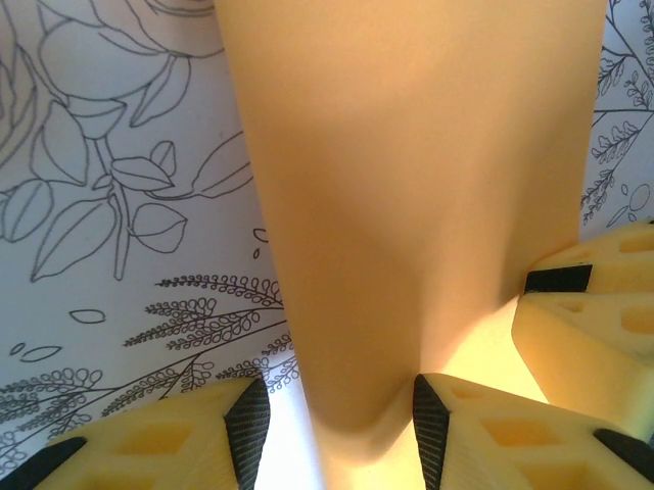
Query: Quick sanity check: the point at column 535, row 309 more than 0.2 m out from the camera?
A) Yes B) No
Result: B) No
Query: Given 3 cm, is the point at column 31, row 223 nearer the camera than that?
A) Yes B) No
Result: B) No
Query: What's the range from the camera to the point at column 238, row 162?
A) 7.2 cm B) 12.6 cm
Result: A) 7.2 cm
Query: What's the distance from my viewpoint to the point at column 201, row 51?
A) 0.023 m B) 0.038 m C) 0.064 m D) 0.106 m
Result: C) 0.064 m
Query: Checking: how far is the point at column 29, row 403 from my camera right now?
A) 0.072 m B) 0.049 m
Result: A) 0.072 m
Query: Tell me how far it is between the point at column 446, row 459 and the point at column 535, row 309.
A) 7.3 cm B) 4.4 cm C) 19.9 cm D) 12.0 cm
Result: B) 4.4 cm
